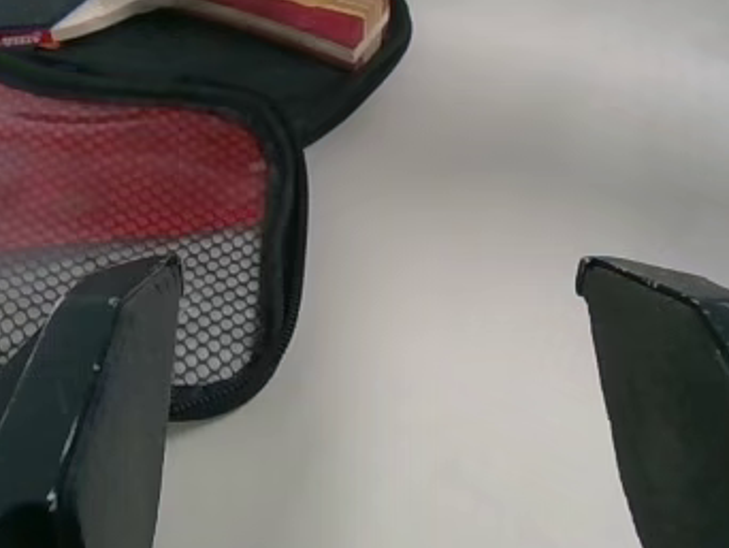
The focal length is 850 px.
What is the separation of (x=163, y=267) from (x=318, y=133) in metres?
0.18

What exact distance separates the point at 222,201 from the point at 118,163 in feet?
0.12

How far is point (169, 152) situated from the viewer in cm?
25.6

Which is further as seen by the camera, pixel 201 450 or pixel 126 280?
pixel 201 450

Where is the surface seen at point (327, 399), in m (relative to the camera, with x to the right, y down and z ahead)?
(-0.010, 0.032, 0.221)

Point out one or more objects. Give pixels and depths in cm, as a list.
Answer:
- open case (94, 222): 23.8 cm

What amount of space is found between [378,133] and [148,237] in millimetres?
91

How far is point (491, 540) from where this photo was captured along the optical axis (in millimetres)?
201

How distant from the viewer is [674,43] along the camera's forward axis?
32.4cm

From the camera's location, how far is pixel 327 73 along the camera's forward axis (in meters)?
0.28

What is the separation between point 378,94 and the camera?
0.978ft

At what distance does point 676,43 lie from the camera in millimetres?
324

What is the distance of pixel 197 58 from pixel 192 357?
12.1 centimetres

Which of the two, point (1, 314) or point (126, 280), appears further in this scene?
point (1, 314)

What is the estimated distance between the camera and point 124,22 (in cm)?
29.5

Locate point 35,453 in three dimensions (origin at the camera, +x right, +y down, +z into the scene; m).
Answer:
(-0.025, 0.014, 0.063)

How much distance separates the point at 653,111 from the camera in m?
0.30
